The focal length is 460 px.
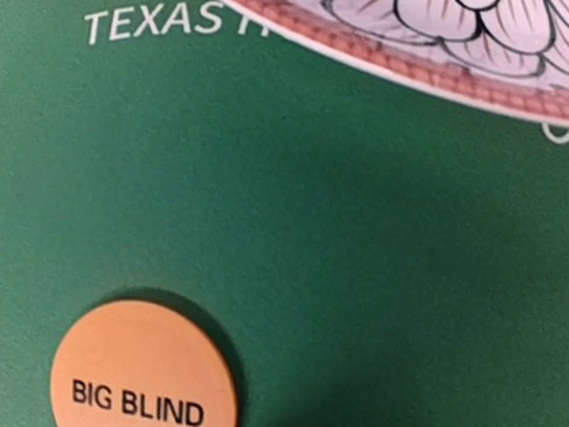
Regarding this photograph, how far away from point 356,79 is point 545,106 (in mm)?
51

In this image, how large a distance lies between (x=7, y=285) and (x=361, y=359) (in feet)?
0.313

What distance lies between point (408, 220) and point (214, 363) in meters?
0.055

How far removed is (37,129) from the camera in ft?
0.383

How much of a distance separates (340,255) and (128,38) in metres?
0.083

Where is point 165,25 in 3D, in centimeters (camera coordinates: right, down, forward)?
(-3.3, -5.2, 11.7)

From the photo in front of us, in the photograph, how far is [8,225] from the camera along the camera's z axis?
113 mm

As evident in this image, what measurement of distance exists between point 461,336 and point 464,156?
0.042 metres

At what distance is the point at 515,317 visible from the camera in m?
0.095

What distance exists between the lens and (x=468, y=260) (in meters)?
0.098

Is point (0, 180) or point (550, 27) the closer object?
point (550, 27)

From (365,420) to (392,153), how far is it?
6.2cm

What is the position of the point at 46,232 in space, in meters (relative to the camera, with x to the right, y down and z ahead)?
(-0.063, 0.004, 0.111)

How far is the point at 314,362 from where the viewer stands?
9.8 centimetres

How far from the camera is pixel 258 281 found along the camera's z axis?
10.3 cm

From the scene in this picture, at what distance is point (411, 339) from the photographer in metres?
0.097

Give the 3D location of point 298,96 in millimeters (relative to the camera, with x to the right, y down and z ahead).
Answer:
(3, -28, 109)

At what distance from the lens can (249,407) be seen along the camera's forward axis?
0.098 m

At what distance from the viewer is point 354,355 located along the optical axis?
9.8cm
